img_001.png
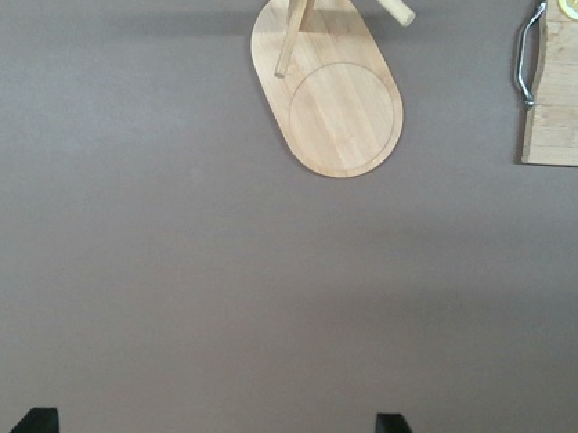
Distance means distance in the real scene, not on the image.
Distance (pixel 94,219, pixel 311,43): 32.1 cm
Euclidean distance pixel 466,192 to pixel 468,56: 15.4 cm
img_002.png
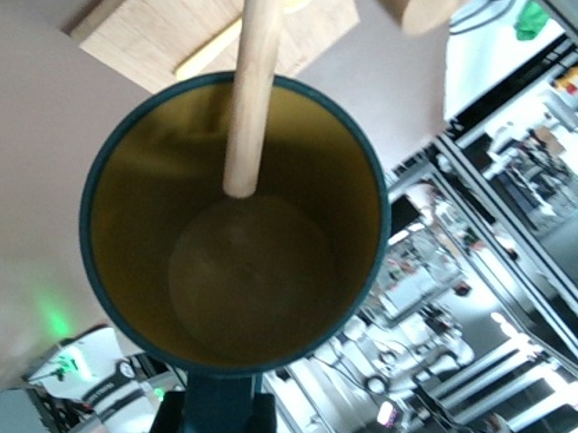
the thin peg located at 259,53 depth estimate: 12.7 cm
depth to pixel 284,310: 17.7 cm
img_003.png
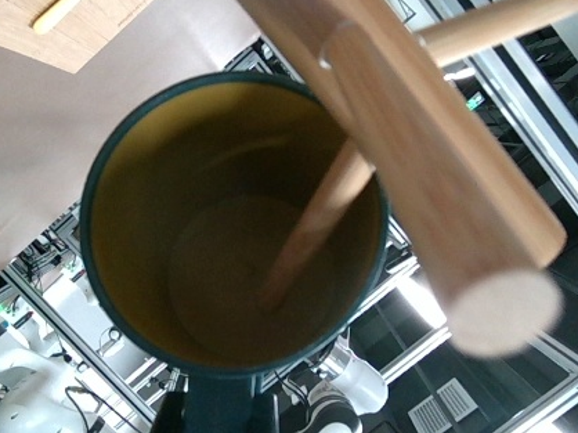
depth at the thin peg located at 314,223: 13.8 cm
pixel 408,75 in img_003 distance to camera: 11.4 cm
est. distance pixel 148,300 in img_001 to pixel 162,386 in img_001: 11.0 cm
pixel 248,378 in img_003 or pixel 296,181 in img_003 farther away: pixel 296,181 in img_003
